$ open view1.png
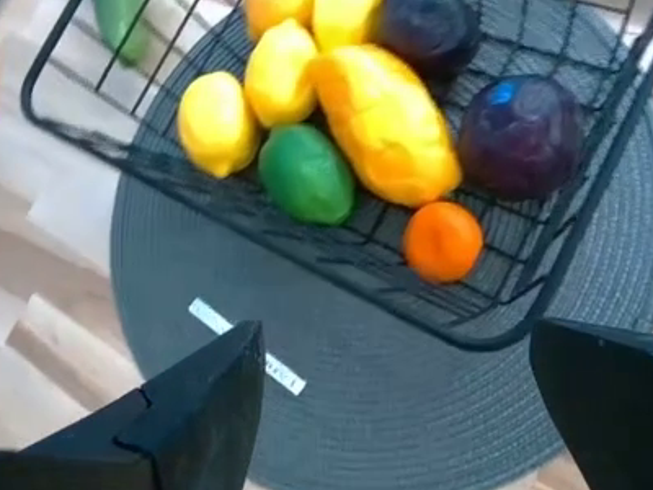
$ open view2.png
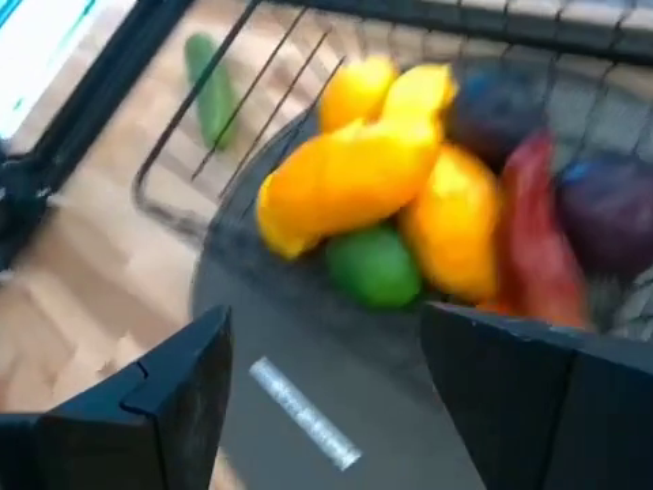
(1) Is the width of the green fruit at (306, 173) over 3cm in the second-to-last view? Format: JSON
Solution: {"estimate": true}
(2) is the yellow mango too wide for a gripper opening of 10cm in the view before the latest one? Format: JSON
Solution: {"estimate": false}
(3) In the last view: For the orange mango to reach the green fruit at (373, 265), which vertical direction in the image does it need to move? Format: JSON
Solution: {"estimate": "down"}
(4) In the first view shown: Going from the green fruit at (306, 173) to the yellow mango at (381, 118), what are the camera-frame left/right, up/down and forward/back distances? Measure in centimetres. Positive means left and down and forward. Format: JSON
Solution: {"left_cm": -4.2, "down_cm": -2.8, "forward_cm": -1.4}
